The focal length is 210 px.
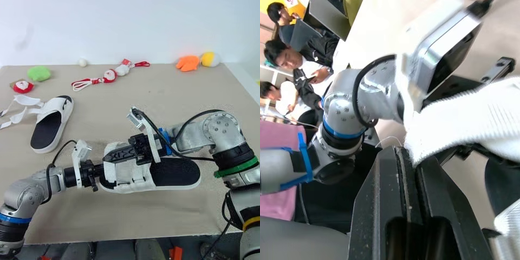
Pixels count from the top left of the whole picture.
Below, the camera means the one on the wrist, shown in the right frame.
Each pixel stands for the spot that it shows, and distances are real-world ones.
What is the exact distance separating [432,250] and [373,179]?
26 millimetres

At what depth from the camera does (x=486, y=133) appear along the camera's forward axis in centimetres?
6.6

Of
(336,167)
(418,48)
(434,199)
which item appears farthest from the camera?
(336,167)

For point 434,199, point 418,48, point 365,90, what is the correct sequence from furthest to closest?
point 365,90, point 418,48, point 434,199

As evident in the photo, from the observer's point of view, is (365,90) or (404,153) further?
(365,90)

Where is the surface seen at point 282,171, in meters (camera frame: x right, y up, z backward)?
(-0.144, -0.057, -0.280)

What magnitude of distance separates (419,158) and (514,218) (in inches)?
4.18

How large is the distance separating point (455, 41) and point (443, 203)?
0.085 meters

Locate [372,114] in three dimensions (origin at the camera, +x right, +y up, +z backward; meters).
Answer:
(-0.019, 0.017, -0.231)

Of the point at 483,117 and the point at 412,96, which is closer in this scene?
the point at 483,117

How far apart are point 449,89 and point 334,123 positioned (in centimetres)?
15.2

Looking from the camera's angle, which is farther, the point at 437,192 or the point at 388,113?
the point at 388,113

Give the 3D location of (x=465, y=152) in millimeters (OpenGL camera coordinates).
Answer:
(54, -16, -153)

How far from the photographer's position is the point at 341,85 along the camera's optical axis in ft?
0.775

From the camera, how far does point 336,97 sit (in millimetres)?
235

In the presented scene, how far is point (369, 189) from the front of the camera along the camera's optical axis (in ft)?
0.211

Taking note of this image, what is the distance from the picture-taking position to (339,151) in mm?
297

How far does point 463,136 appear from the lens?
0.069 metres

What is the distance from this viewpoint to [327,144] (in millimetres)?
293

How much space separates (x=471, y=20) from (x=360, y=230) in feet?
0.381

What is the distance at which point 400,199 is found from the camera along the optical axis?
6.1 cm

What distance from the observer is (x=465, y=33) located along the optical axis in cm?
11.2

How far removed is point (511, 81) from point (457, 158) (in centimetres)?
14.8
